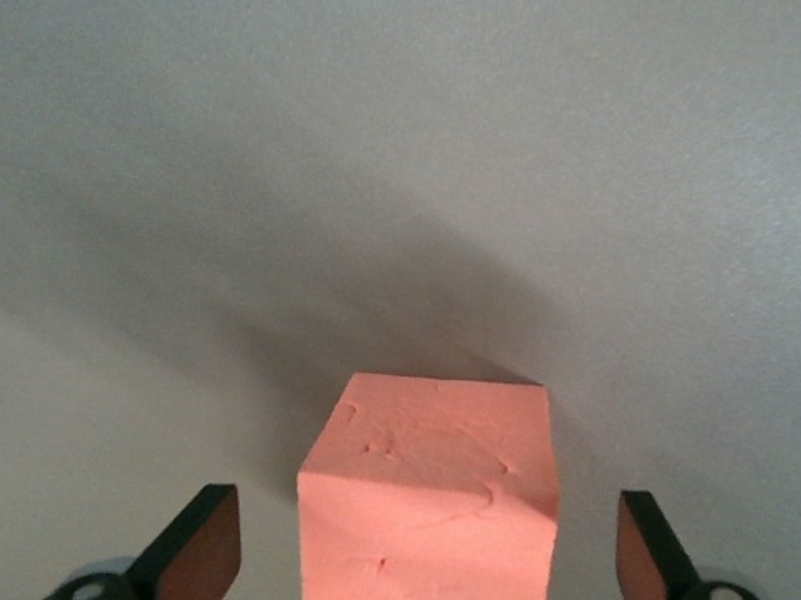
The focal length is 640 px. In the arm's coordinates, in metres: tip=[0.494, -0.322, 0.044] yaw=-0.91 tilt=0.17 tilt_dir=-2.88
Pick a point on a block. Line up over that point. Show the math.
Block: at (426, 483)
Spot straight below the gripper: (429, 527)
Offset right in the picture: about 0.001 m
Offset up in the picture: about 0.023 m
Picture right, in the arm's axes = (cos(yaw), sin(yaw)) = (cos(-0.91), sin(-0.91)) = (0.614, -0.790)
Picture up, in the arm's axes = (-sin(yaw), cos(yaw)) = (0.790, 0.614)
Move = offset right * picture right + offset up * picture up = 0.001 * (0.614, -0.790) + 0.023 * (0.790, 0.614) = (0.019, 0.013) m
Goal = tip + move = (0.494, -0.322) + (0.019, 0.013) = (0.513, -0.309) m
Distance to move = sqrt(0.019^2 + 0.013^2) = 0.023 m
Lined up before the move (within 0.02 m)? 0.023 >= 0.02, so no
